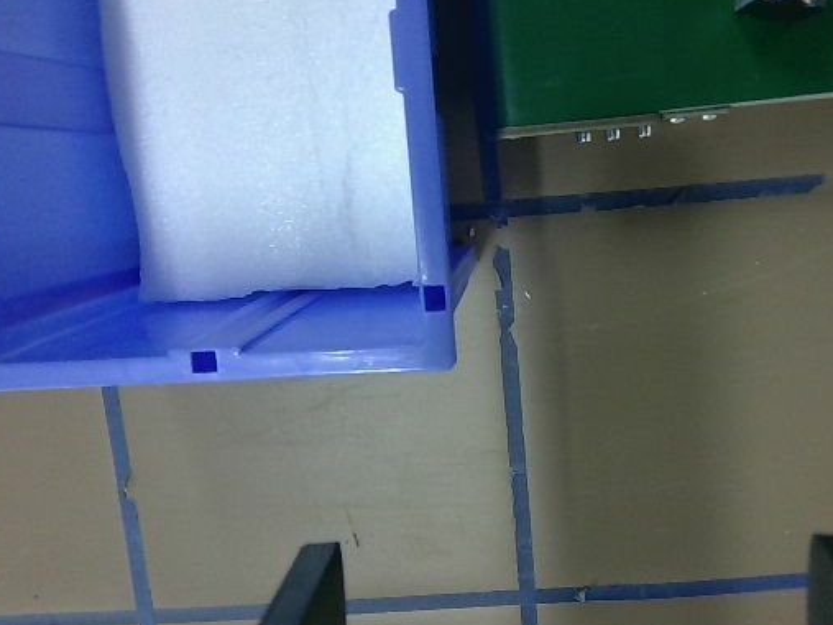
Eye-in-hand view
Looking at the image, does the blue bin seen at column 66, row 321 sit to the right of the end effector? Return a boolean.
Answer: false
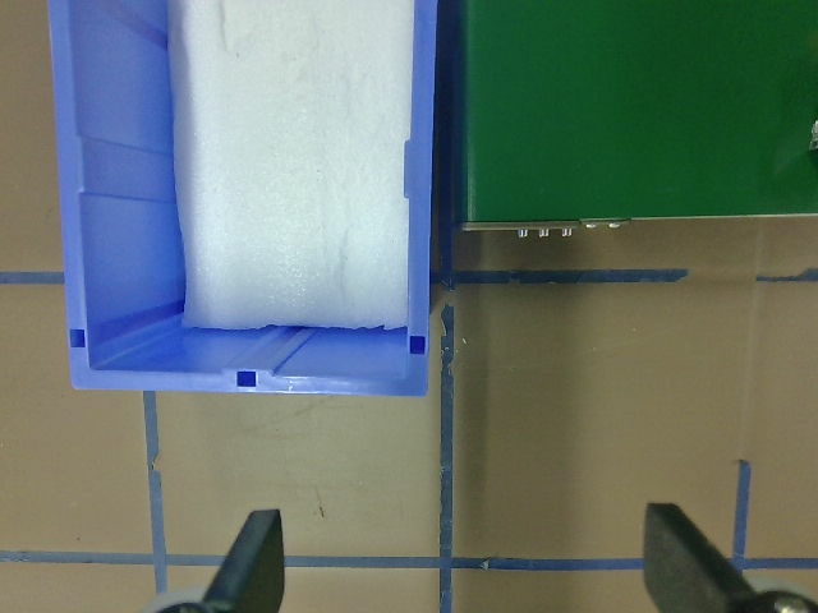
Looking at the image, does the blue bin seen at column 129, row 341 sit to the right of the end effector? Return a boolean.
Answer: false
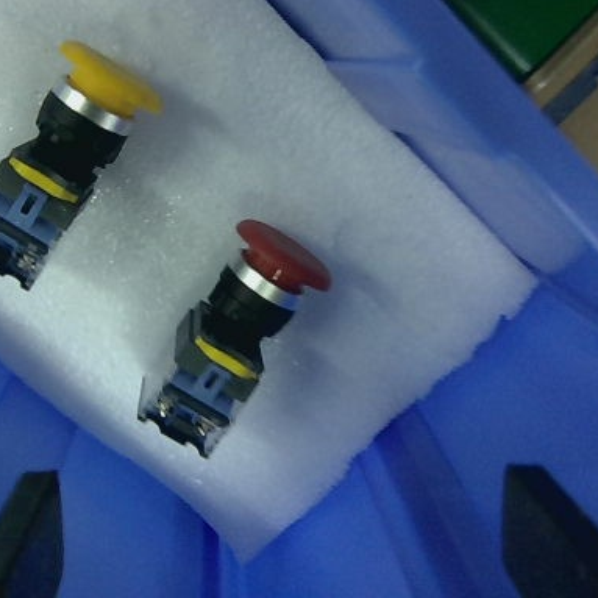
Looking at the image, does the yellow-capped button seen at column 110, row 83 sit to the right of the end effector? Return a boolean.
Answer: false
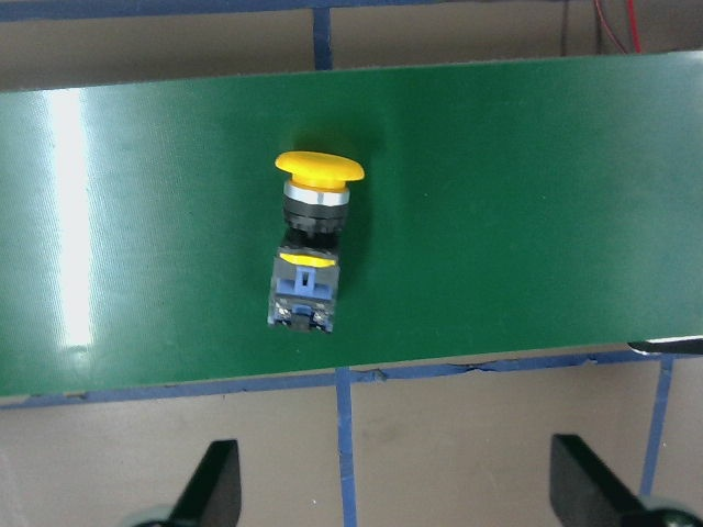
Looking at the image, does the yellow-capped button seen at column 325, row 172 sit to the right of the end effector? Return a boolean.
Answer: false
